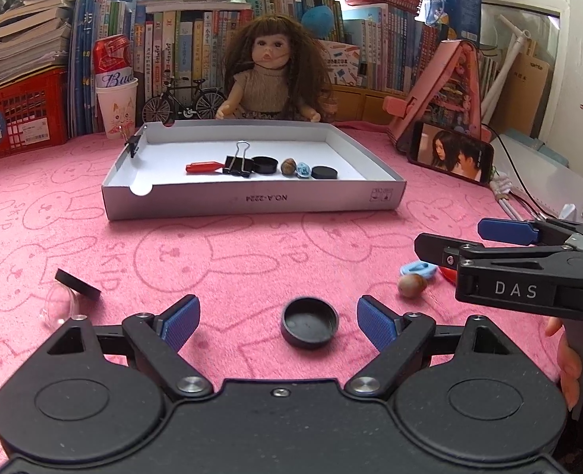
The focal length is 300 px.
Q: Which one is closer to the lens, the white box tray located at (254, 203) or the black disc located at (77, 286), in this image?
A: black disc
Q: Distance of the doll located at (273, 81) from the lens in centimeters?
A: 45.4
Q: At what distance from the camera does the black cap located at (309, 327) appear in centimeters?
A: 16.7
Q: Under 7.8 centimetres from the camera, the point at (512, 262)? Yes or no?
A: No.
